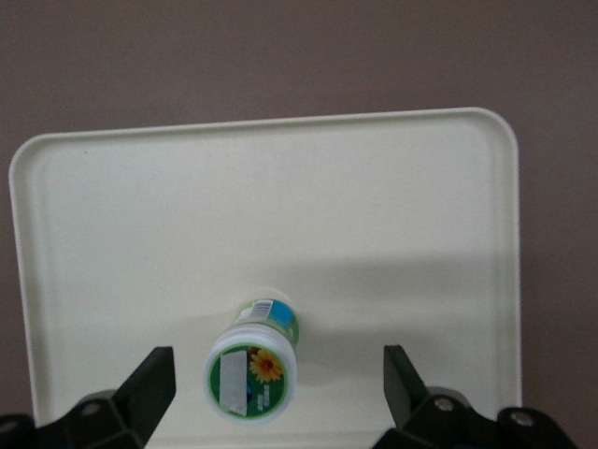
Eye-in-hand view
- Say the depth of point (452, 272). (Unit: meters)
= 0.281
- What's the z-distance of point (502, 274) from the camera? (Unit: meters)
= 0.279
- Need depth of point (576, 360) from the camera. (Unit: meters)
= 0.285
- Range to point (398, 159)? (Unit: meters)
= 0.277
